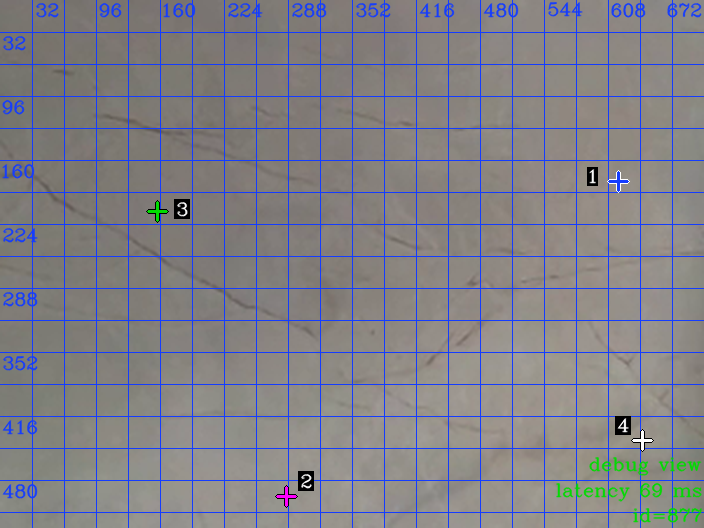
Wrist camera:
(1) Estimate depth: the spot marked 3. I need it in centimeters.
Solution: 15.5 centimeters.
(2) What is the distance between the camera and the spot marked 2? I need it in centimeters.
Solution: About 17.0 centimeters from the camera.
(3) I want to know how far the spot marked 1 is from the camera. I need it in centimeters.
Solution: It's roughly 21.2 centimeters from the lens.
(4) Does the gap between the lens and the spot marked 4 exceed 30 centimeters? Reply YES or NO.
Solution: NO.
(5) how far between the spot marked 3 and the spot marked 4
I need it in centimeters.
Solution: Estimated: 13.0 centimeters.
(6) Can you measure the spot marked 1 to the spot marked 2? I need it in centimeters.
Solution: Somewhere around 10.4 centimeters.
